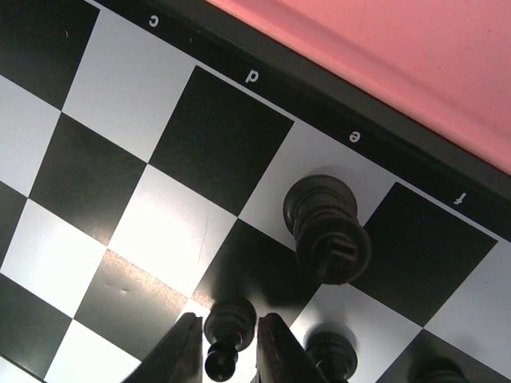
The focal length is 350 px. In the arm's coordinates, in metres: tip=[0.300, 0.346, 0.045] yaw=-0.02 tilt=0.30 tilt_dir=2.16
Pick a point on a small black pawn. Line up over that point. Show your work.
Small black pawn: at (230, 325)
Where the gripper would land: (233, 332)
Offset right in the picture ≈ -0.002 m
Offset up in the picture ≈ -0.001 m
Picture right, in the arm's axes = (cos(yaw), sin(yaw)) = (cos(-0.02), sin(-0.02)) = (1.000, -0.020)
Picture up, in the arm's axes = (-sin(yaw), cos(yaw)) = (0.020, 1.000)
Move = offset right × picture right + offset up × picture up = -0.002 × (1.000, -0.020) + (-0.001) × (0.020, 1.000) = (-0.002, -0.001) m
Target = tip + move = (0.300, 0.346) + (-0.002, -0.001) = (0.298, 0.345) m
Distance to move = √((-0.002)² + (-0.001)²) = 0.002 m
Lined up before the move (within 0.02 m)? 0.002 < 0.02, so yes
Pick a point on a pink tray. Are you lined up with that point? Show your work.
Pink tray: at (433, 57)
Where the gripper would land: (233, 332)
Offset right in the picture ≈ 0.053 m
Offset up in the picture ≈ 0.075 m
Picture right, in the arm's axes = (cos(yaw), sin(yaw)) = (cos(-0.02), sin(-0.02)) = (1.000, -0.020)
Picture up, in the arm's axes = (-sin(yaw), cos(yaw)) = (0.020, 1.000)
Move = offset right × picture right + offset up × picture up = 0.053 × (1.000, -0.020) + 0.075 × (0.020, 1.000) = (0.054, 0.074) m
Target = tip + move = (0.300, 0.346) + (0.054, 0.074) = (0.354, 0.420) m
Distance to move = √(0.054² + 0.074²) = 0.092 m
Lined up (within 0.02 m)? 0.092 ≥ 0.02, so no
